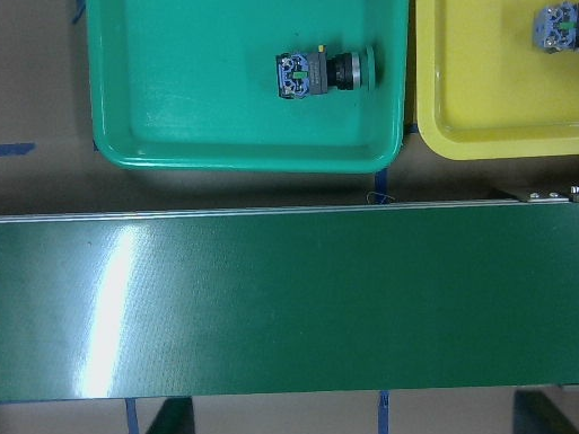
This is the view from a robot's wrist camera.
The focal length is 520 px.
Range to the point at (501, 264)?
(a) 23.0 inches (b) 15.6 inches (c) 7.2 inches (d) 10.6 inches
(b)
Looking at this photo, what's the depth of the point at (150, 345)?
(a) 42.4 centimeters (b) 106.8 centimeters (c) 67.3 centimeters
(a)
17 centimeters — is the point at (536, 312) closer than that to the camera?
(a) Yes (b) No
(b)
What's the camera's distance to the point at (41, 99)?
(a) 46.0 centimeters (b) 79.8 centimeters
(a)
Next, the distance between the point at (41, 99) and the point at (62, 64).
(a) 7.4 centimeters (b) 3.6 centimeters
(b)
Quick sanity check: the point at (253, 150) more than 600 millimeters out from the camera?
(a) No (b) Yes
(a)
